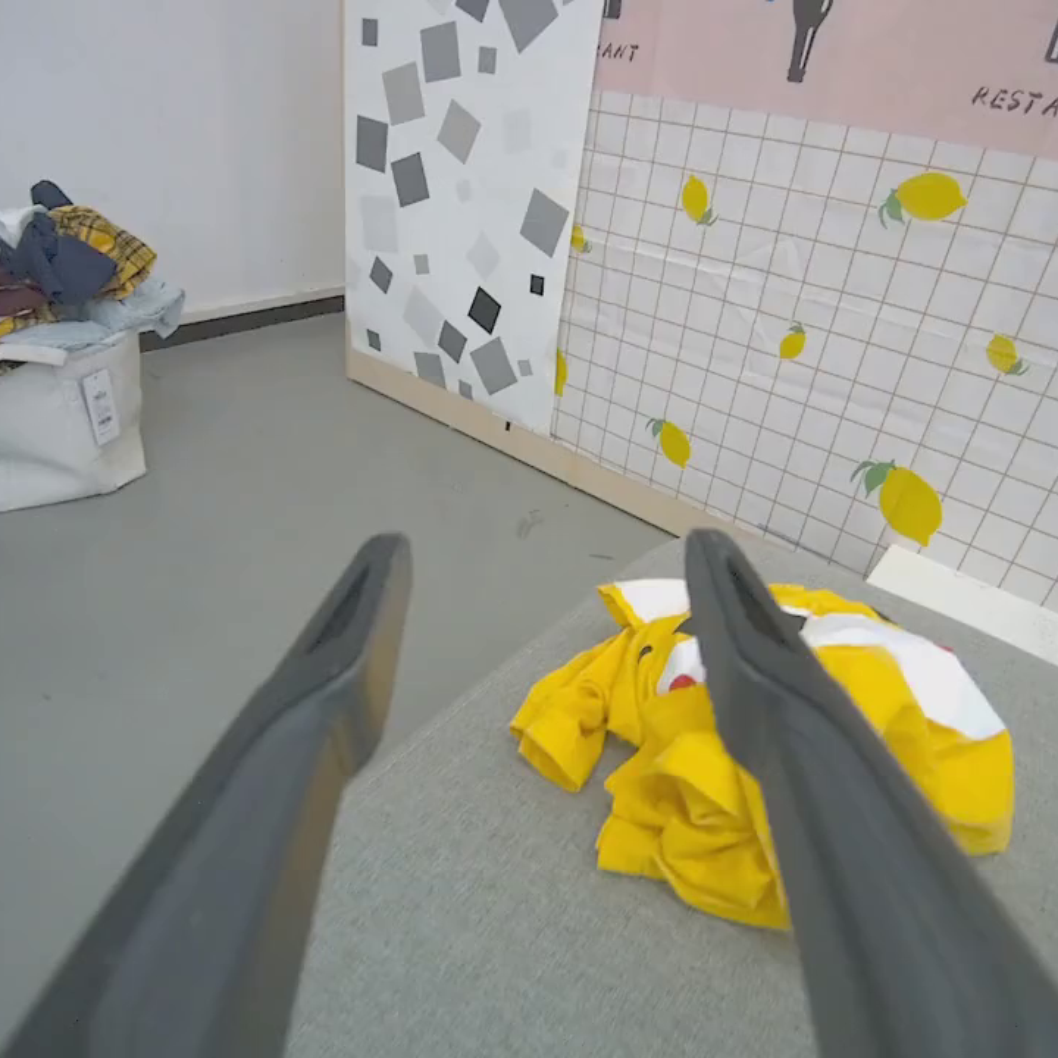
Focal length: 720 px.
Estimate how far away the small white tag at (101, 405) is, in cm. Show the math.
Physical size ≈ 10.7 cm
Edge pixels: (93, 373), (110, 442)
Apparent size = sqrt((110 - 93)^2 + (442 - 373)^2) = 71 px
Distance = focal length * physical size / apparent size = 720 * 10.7 / 71 = 108.5 cm
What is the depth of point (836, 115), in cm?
81.8
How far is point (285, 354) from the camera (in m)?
1.76
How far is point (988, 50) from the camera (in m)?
0.71
